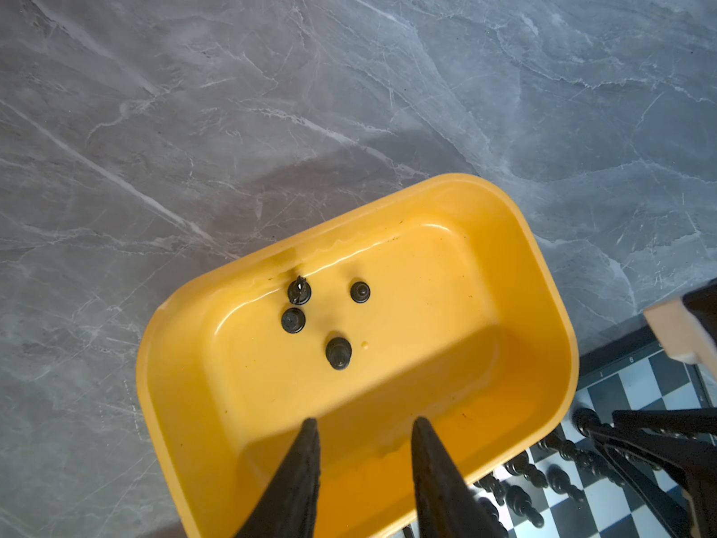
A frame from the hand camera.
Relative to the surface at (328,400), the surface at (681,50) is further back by 72 millimeters.
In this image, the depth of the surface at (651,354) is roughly 248 millimeters.
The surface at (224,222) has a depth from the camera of 239 millimeters.
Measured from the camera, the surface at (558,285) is 263 millimeters away.
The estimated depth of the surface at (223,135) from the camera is 245 millimeters.
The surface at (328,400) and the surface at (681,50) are 482 millimeters apart.
